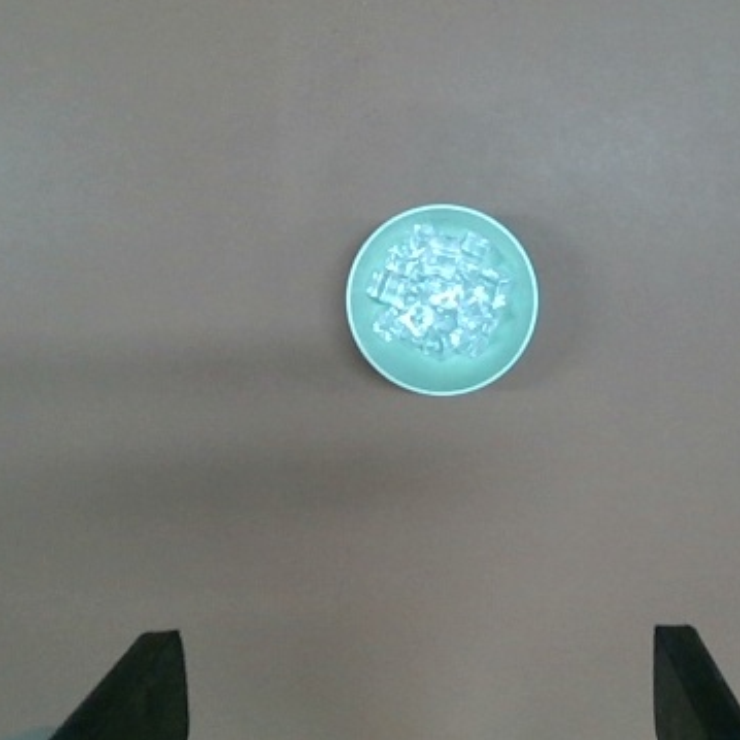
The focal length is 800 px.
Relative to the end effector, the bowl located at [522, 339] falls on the right.
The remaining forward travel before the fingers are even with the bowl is forty-two centimetres.
